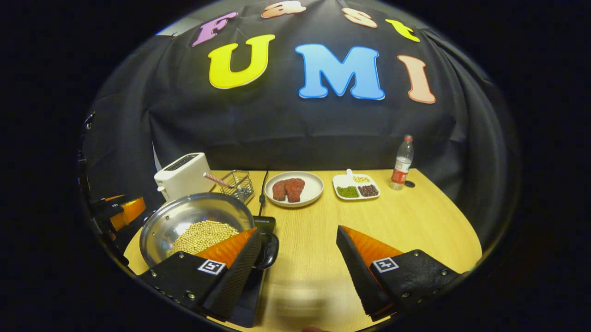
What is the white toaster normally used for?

It is used for toasting slices of bread.

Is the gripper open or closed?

The gripper is open.

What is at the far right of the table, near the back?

A plastic bottle

Kindly provide the distance between the surface at (341, 74) and the divided bean dish located at (357, 186).

About 49.3 centimetres

